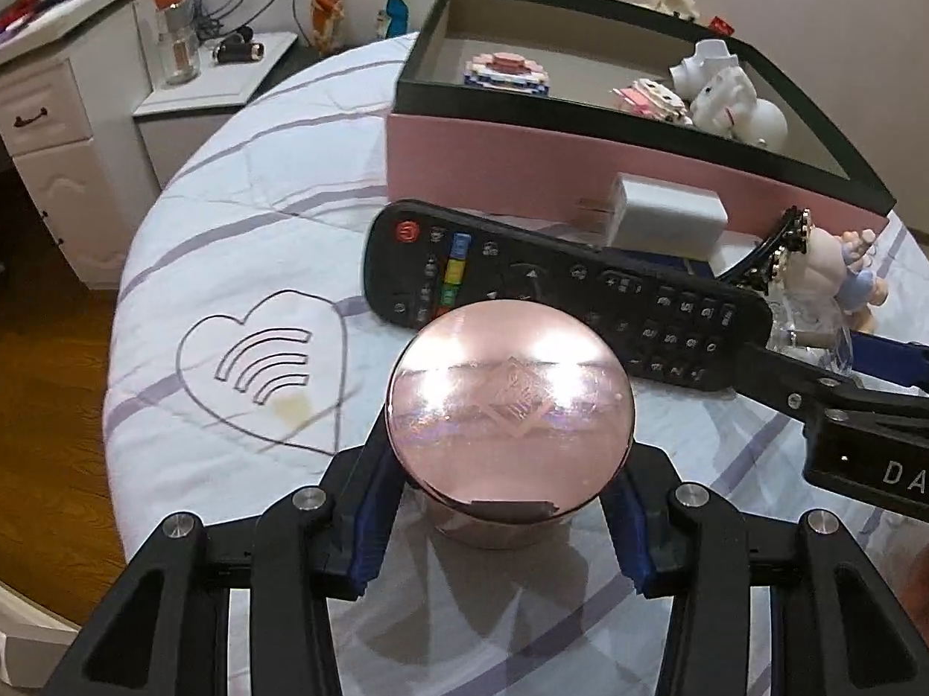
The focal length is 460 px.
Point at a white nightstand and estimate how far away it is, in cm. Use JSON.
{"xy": [207, 99], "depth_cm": 75.1}
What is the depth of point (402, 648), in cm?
9.2
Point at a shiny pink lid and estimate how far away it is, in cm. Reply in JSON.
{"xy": [509, 397], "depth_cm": 8.5}
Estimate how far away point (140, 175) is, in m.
0.792
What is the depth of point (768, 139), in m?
0.264
